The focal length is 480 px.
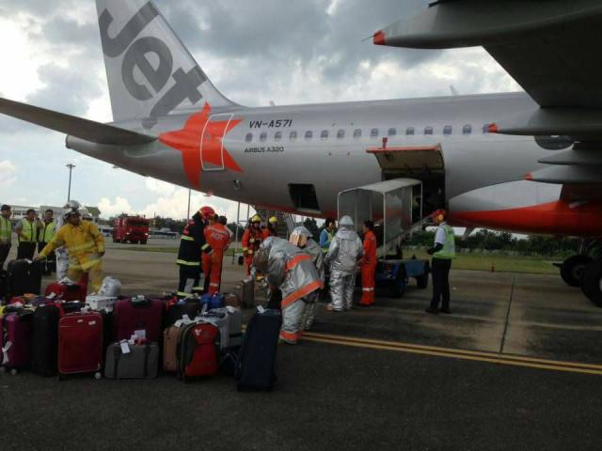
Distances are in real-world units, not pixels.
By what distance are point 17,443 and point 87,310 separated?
1.91 meters

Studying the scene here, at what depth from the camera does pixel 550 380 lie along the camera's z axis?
4922 mm

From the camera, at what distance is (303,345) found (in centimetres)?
617

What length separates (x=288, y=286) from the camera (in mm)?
6164

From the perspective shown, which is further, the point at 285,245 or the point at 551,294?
the point at 551,294

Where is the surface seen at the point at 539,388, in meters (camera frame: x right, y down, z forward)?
(2.29, 1.56, 4.63)

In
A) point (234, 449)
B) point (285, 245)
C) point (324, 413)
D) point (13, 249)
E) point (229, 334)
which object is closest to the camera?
point (234, 449)

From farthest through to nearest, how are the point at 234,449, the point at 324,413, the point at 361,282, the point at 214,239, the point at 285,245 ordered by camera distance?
the point at 361,282
the point at 214,239
the point at 285,245
the point at 324,413
the point at 234,449

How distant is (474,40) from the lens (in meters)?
3.52

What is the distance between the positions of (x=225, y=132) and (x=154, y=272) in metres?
4.76

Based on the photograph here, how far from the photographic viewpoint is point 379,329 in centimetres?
723

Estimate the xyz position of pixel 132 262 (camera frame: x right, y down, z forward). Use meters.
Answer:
(-6.30, 1.39, 18.02)

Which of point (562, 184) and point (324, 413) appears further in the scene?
point (562, 184)

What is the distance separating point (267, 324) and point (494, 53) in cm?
324

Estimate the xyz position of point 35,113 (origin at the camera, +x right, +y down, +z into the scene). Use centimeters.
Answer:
(-659, -279, 1199)

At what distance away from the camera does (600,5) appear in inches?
126

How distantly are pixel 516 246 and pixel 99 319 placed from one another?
3753 centimetres

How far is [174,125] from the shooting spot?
593 inches

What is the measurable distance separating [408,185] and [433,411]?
27.9ft

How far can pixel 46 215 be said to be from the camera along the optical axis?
12461mm

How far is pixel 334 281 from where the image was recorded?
887 cm

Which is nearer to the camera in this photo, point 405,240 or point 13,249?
point 405,240

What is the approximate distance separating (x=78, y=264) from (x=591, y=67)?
7.54 m
